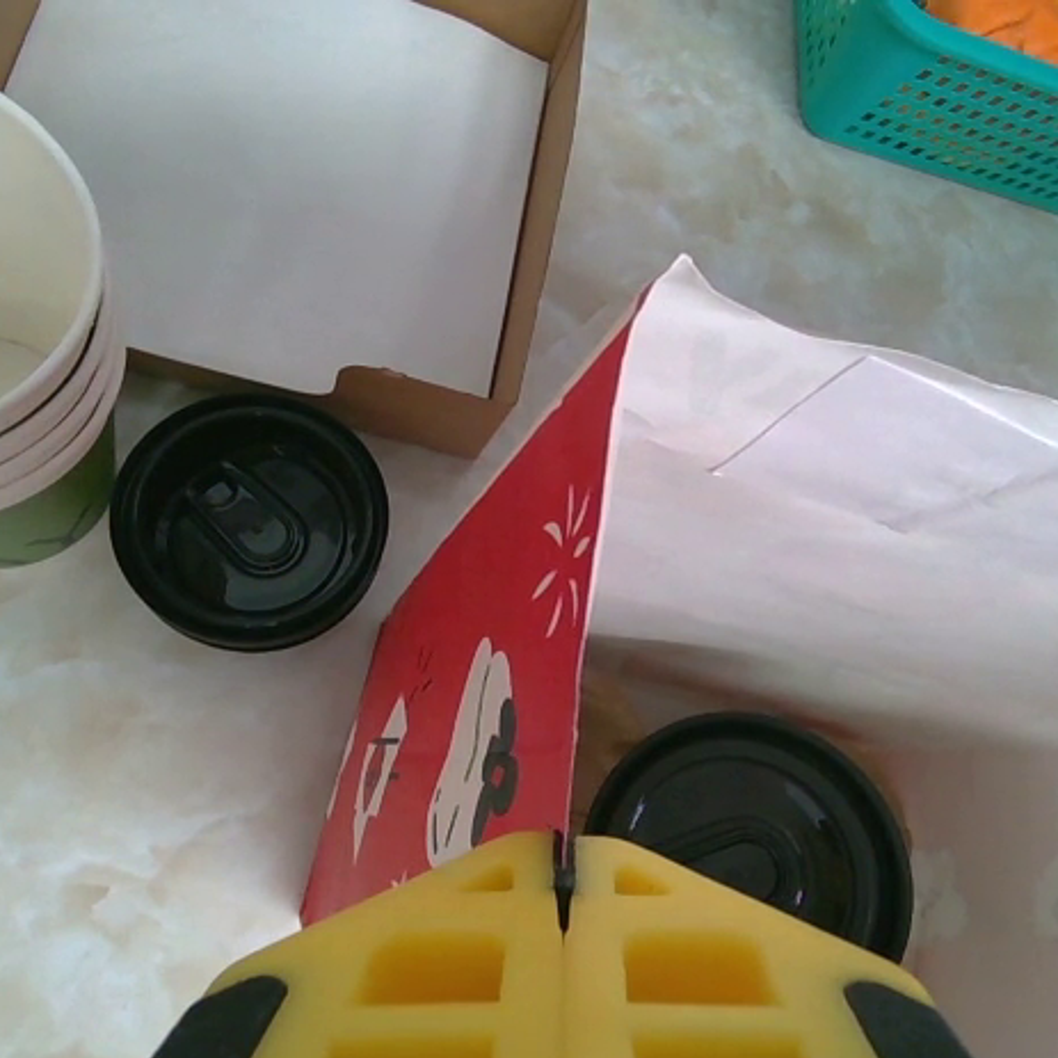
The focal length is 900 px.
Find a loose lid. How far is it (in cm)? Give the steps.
Location: (250, 522)
Edge pixels: (110, 523), (387, 523)
Size in the image = 387 - 110 = 277 px
Actual size ≈ 8.9 cm
Depth = focal length · actual size / size in the image = 900 · 8.9 / 277 = 28.9 cm
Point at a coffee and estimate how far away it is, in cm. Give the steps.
Location: (757, 826)
Edge pixels: (632, 754), (910, 870)
Size in the image = √((910 - 632)² + (870 - 754)²) = 301 px
Actual size ≈ 7.8 cm
Depth = focal length · actual size / size in the image = 900 · 7.8 / 301 = 23.3 cm
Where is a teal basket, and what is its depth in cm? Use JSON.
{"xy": [1031, 138], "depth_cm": 45.4}
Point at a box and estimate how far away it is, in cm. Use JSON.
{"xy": [302, 206], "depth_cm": 36.1}
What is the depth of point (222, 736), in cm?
31.5
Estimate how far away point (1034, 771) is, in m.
0.304
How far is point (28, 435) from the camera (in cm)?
19.7
